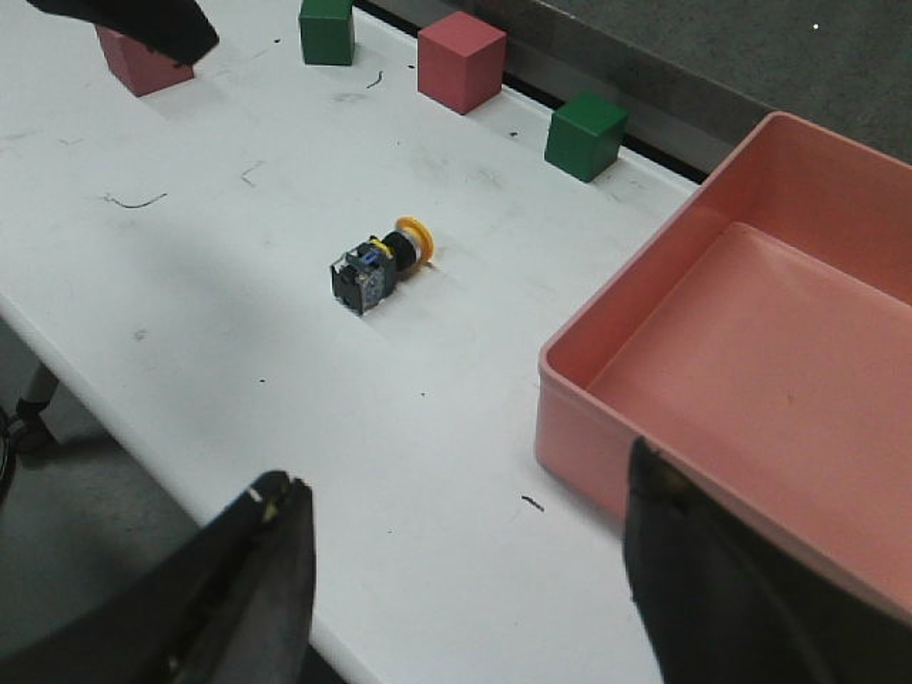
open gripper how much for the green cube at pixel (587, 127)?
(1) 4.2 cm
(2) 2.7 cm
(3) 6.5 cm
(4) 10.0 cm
3
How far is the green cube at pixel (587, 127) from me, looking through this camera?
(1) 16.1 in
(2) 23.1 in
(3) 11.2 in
2
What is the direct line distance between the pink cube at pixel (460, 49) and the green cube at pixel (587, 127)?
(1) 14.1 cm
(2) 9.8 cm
1
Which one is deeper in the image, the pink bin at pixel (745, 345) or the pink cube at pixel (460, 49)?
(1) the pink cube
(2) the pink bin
1
